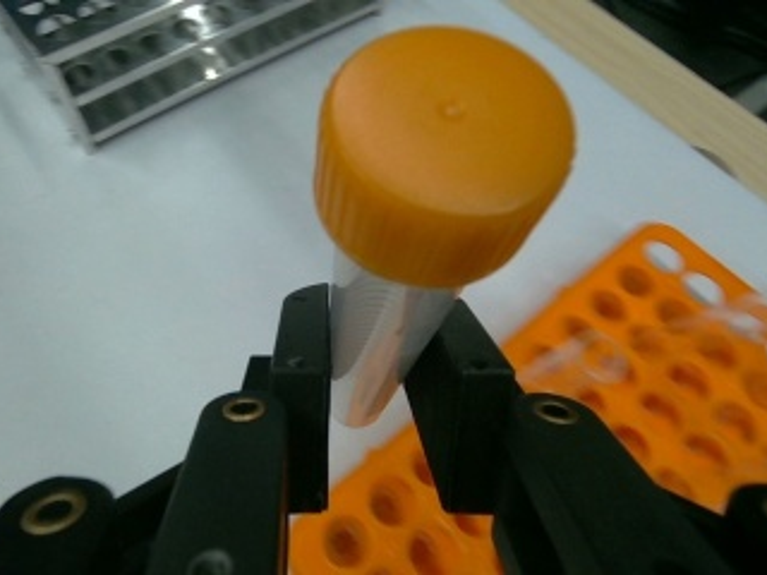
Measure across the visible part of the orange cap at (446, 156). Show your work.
True size ≈ 2.1 cm
Opposite edges: (316, 145), (569, 168)
Size in pixels = √((569 - 316)² + (168 - 145)²) = 254 px
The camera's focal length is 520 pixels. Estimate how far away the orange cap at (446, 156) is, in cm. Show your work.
Depth = focal length × true size / size in pixels = 520 × 2.1 / 254 = 4.3 cm
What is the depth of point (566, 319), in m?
0.235
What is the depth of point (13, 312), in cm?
27.7
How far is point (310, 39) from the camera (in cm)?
38.0
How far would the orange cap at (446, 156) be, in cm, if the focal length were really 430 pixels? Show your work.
Depth = focal length × true size / size in pixels = 430 × 2.1 / 254 = 3.6 cm
